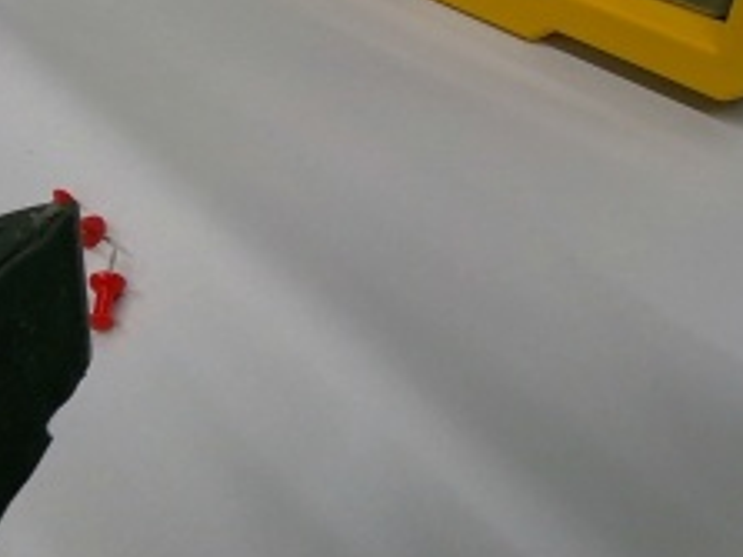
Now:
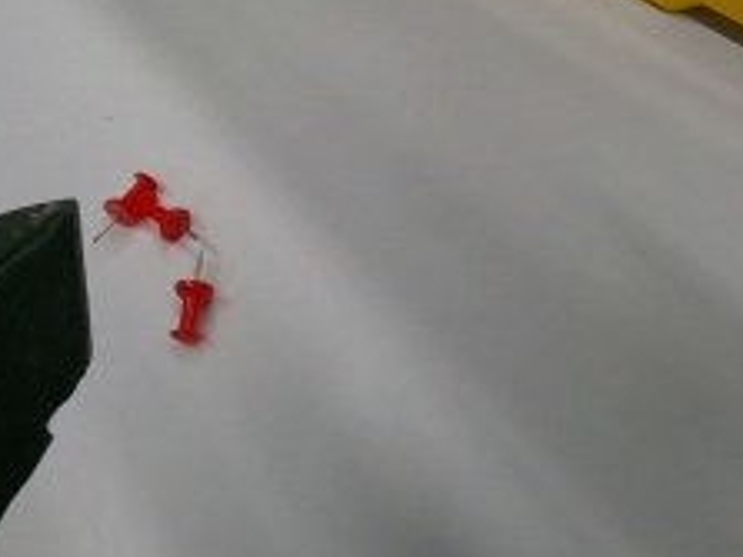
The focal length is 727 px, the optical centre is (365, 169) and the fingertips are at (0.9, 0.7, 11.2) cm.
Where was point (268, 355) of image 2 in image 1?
[182, 341]
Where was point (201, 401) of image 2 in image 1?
[114, 380]
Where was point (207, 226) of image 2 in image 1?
[121, 232]
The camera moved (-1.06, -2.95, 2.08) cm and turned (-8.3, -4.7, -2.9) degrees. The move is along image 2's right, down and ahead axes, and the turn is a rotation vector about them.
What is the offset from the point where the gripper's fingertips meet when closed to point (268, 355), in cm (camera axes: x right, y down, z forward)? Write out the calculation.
Match in image 1: (182, 341)
Lens distortion: small
With the camera's turn undone = (182, 341) rotated by (8.3, 4.7, 2.9) degrees = (242, 223)
Disparity in y = 223 − 355 = -132 px
Pixels from centre = 223 − 169 = 54 px
Depth = (focal length × move down − pixels from centre × move ahead) / disparity = (727 × (-2.95) − 54 × 2.08) / (-132) = (-2144.65 − 112.32) / (-132) = -2256.97 / (-132) = 17.1 cm
Right of the camera = (x − centre x) × depth / focal length = (268 − 365) × 17.1 / 727 = -2.3 cm
Down from the camera = (y − centre y) × depth / focal length = (355 − 169) × 17.1 / 727 = 4.4 cm
From the fingertips = (right, down, depth) − fingertips = (-2.3, 4.4, 17.1) − (0.9, 0.7, 11.2) = (-3.2, 3.7, 5.9) cm
Is that point where the fingertips would close? no
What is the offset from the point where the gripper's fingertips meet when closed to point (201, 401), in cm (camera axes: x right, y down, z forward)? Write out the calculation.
Match in image 1: (114, 380)
Lens distortion: small
With the camera's turn undone = (114, 380) rotated by (8.3, 4.7, 2.9) degrees = (178, 255)
Disparity in y = 255 − 401 = -146 px
Pixels from centre = 255 − 169 = 86 px
Depth = (focal length × move down − pixels from centre × move ahead) / disparity = (727 × (-2.95) − 86 × 2.08) / (-146) = (-2144.65 − 178.88) / (-146) = -2323.53 / (-146) = 15.9 cm
Right of the camera = (x − centre x) × depth / focal length = (201 − 365) × 15.9 / 727 = -3.6 cm
Down from the camera = (y − centre y) × depth / focal length = (401 − 169) × 15.9 / 727 = 5.1 cm
From the fingertips = (right, down, depth) − fingertips = (-3.6, 5.1, 15.9) − (0.9, 0.7, 11.2) = (-4.5, 4.4, 4.7) cm
Is that point where the fingertips would close? no
